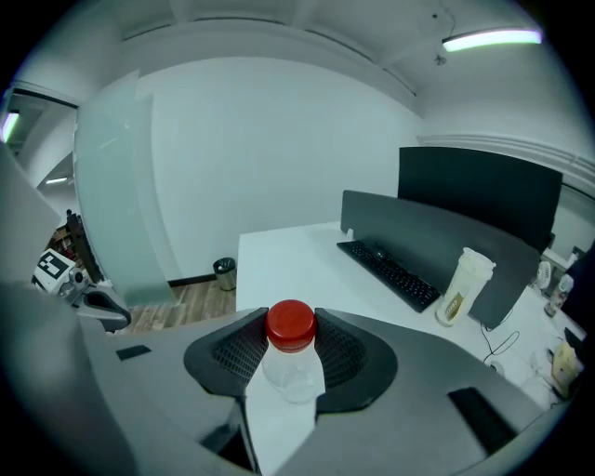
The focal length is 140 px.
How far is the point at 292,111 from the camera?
1.178 meters

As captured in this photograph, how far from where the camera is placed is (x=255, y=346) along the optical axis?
0.083 meters

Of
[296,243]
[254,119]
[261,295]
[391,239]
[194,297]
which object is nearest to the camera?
[261,295]

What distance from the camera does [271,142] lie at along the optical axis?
1.249 metres

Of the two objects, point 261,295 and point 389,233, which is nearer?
point 261,295

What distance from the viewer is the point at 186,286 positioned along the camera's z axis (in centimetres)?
143.1

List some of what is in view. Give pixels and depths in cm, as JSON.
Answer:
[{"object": "bottle", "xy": [291, 327], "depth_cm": 9.1}]

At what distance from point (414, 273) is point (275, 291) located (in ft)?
1.568

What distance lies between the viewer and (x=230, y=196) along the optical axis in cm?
131.7

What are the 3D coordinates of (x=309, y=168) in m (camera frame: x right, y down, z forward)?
(0.149, -0.773, 1.459)

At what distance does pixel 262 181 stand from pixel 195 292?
1.440 metres

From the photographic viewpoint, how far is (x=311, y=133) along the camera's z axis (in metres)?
1.325

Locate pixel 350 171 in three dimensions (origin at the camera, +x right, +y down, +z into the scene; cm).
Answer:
(70.2, -85.5, 162.7)

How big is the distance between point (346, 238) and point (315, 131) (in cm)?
130.7

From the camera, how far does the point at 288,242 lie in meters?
0.742

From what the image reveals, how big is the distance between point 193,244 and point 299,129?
1674mm

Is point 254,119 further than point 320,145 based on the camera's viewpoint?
No

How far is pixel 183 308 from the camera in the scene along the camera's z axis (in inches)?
44.91
